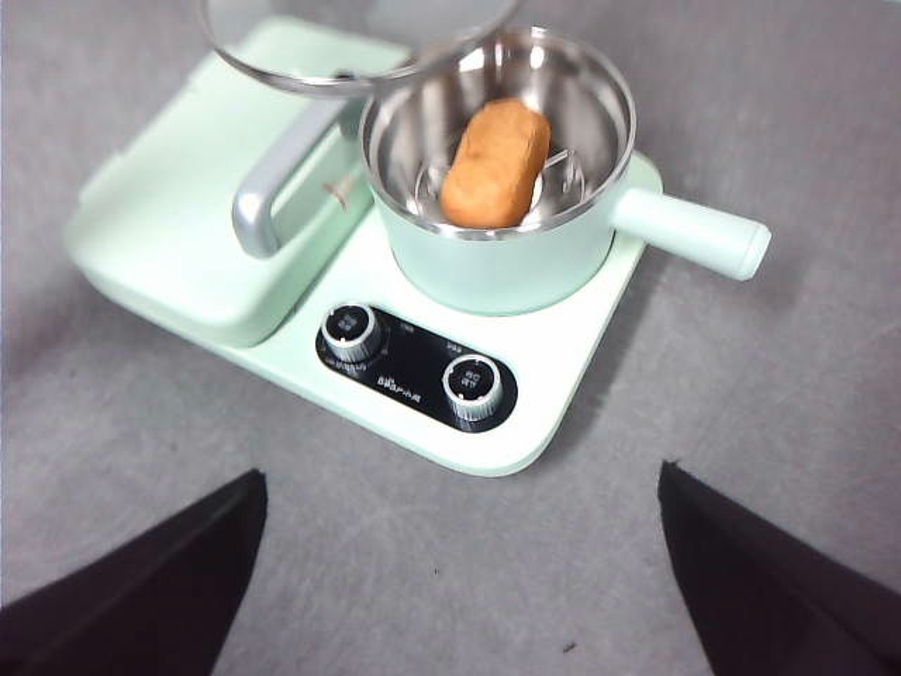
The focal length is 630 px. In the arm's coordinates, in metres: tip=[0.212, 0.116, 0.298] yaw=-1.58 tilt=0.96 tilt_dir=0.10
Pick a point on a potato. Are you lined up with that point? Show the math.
Potato: pixel (497, 162)
Where the gripper would land if it went straight down: (534, 664)
Offset right in the picture ≈ 0.000 m
Offset up in the picture ≈ 0.234 m
Picture right, in the arm's axes = (cos(yaw), sin(yaw)) = (cos(-1.58), sin(-1.58)) = (-0.009, -1.000)
Picture up, in the arm's axes = (-sin(yaw), cos(yaw)) = (1.000, -0.009)
Move = offset right × picture right + offset up × picture up = 0.000 × (-0.009, -1.000) + 0.234 × (1.000, -0.009) = (0.234, -0.002) m
New position = tip + move = (0.212, 0.116) + (0.234, -0.002) = (0.446, 0.114) m
Distance to move = √(0.234² + (-0.002)²) = 0.234 m
Lined up (within 0.02 m)? 0.234 ≥ 0.02, so no
